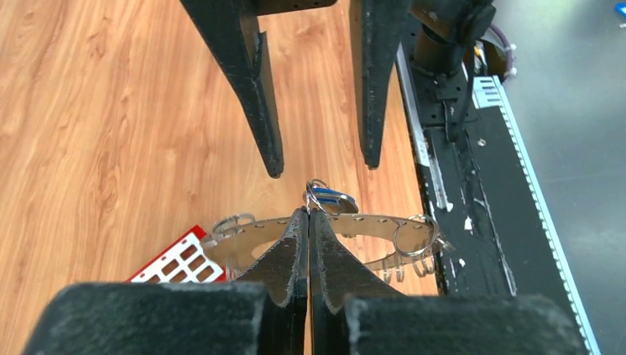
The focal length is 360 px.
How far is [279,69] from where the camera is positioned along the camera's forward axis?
49.8cm

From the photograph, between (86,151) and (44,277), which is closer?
(44,277)

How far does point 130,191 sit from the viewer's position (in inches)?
16.76

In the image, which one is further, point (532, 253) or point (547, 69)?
point (547, 69)

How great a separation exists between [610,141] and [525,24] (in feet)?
0.675

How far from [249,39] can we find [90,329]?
0.114 metres

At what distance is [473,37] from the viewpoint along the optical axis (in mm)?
388

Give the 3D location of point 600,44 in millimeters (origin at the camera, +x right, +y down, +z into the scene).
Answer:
(403, -186, 500)

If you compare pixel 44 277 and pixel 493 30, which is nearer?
pixel 44 277

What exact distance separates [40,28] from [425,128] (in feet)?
1.938

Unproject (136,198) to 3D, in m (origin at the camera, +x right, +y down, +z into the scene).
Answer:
(-0.206, 0.024, 0.422)

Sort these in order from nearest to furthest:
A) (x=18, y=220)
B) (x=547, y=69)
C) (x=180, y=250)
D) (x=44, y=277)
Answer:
(x=180, y=250)
(x=44, y=277)
(x=18, y=220)
(x=547, y=69)

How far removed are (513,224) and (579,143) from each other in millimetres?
146

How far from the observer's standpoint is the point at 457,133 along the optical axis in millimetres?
435

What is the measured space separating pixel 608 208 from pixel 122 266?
53.7 centimetres

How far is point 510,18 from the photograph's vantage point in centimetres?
52.9

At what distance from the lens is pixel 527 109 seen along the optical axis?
45.8 cm

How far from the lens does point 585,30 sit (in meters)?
0.513

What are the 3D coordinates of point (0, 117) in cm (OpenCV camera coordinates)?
(-41.7, -8.1, 47.7)

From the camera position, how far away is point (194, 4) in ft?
0.362

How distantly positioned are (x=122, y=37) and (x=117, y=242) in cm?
31.9

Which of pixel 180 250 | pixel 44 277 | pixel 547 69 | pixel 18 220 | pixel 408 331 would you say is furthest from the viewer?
pixel 547 69

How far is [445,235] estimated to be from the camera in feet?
1.272
